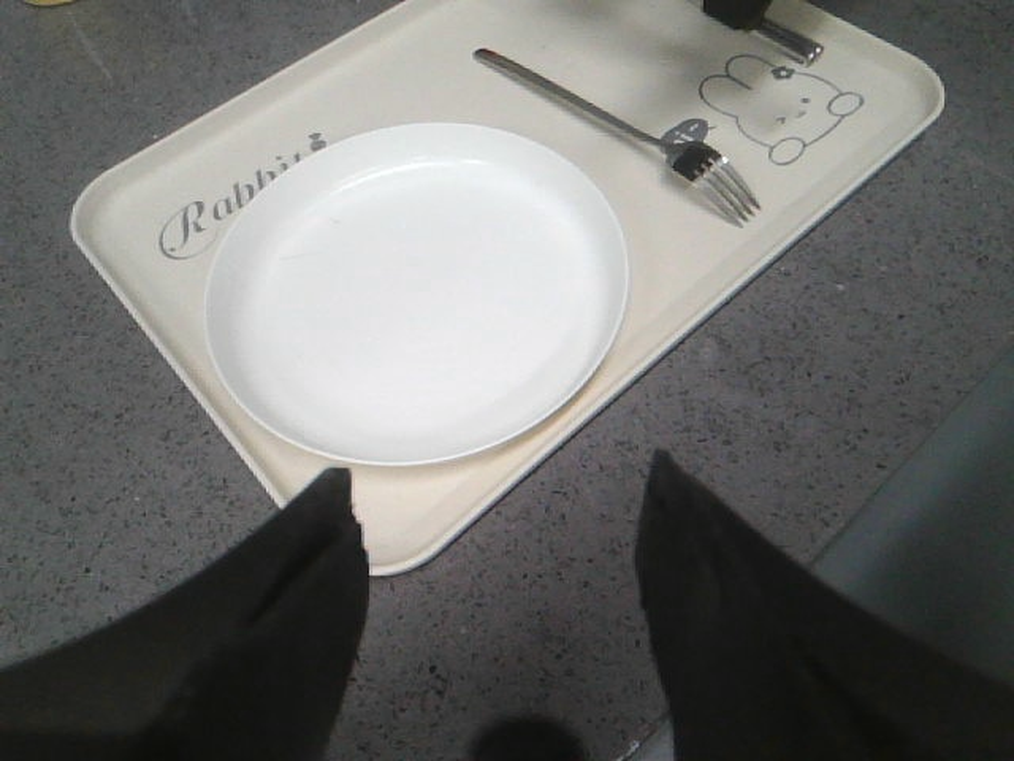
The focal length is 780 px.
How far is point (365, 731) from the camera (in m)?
0.261
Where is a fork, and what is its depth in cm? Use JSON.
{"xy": [709, 173], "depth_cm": 36.5}
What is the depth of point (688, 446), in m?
0.309
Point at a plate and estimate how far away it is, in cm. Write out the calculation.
Pixel: (417, 294)
Edge pixels: (206, 294), (626, 294)
Size in pixels = 626 - 206 = 420 px
True size: about 18.3 cm
Distance from the camera = focal length * true size / size in pixels = 780 * 18.3 / 420 = 34.0 cm
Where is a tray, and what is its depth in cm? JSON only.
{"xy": [808, 133], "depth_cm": 39.3}
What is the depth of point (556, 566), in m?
0.286
